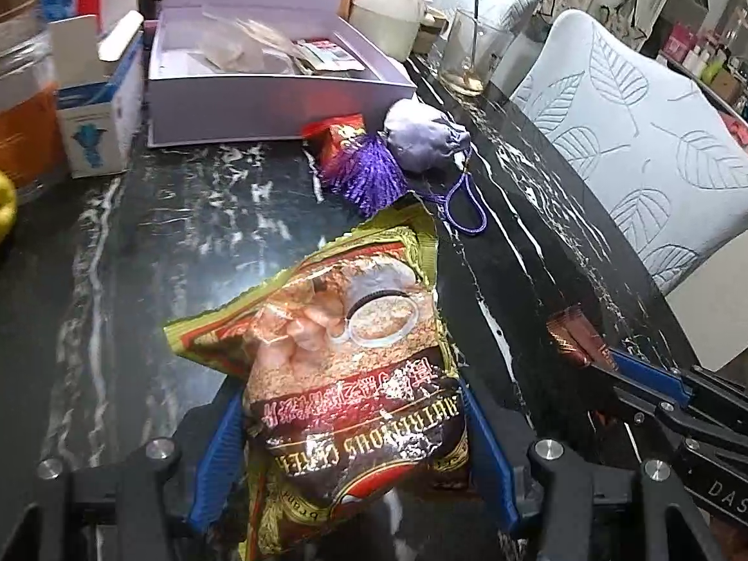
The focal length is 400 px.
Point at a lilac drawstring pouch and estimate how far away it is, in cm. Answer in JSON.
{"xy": [426, 142], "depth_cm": 30.9}
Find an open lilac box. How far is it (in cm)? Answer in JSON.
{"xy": [274, 90], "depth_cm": 27.4}
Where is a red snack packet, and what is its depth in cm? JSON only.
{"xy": [339, 132], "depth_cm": 28.2}
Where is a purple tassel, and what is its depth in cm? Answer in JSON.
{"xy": [365, 168], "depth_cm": 27.3}
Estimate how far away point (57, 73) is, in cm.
16.7
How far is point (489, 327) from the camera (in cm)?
23.8
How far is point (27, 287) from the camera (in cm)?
16.9
